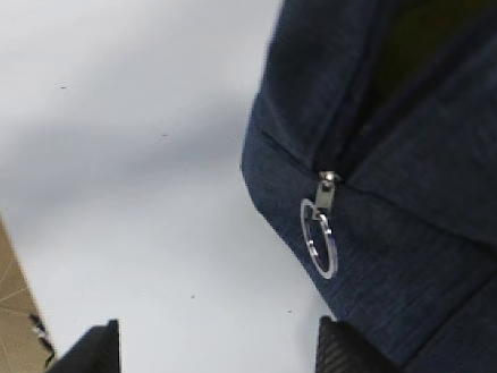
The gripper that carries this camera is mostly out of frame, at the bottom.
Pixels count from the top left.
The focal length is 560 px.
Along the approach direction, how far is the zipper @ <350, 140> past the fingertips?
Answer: It's 5.6 cm.
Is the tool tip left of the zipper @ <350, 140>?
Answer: Yep
